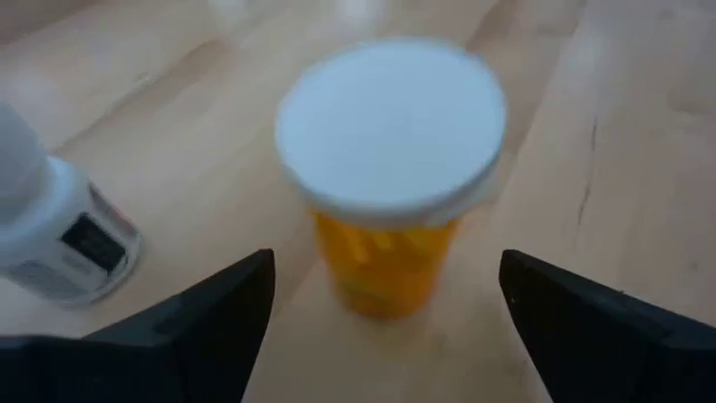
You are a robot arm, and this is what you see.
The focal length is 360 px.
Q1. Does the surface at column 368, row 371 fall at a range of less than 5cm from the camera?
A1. no

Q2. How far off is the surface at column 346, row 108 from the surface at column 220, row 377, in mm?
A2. 60mm

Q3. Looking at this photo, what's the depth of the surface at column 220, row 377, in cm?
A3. 7.3cm

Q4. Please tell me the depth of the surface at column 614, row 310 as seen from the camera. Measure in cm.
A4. 6.8cm

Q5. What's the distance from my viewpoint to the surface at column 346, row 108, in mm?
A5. 72mm

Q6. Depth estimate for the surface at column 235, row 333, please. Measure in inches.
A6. 3.1in

